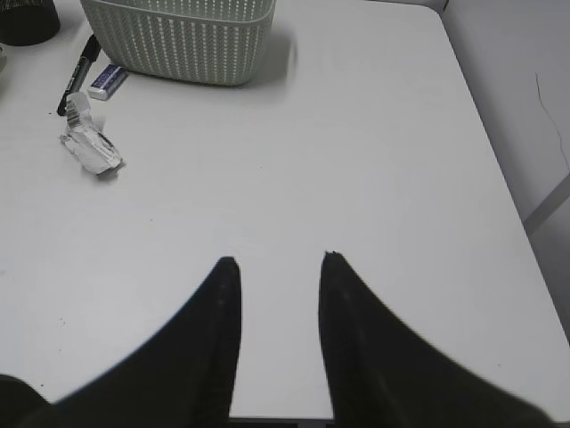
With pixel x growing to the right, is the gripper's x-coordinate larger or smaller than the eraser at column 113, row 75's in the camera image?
larger
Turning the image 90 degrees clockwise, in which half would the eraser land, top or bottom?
top
